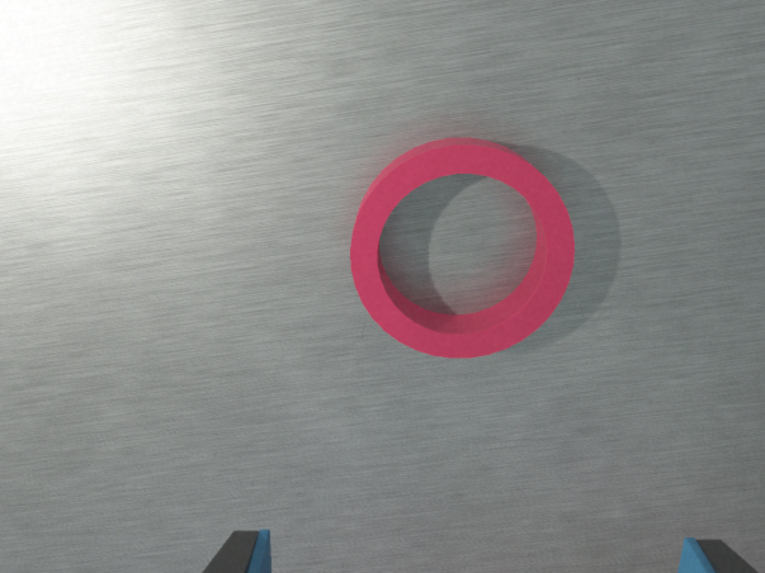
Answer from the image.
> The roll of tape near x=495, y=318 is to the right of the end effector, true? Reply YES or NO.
YES.
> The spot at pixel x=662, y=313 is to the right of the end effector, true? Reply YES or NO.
YES.
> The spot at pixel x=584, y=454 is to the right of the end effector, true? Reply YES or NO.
YES.
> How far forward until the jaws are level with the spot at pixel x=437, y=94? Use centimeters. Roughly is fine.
Roughly 18 cm.
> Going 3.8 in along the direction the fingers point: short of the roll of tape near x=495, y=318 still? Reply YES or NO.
YES.
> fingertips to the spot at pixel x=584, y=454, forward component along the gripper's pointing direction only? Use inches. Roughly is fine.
Roughly 7 in.
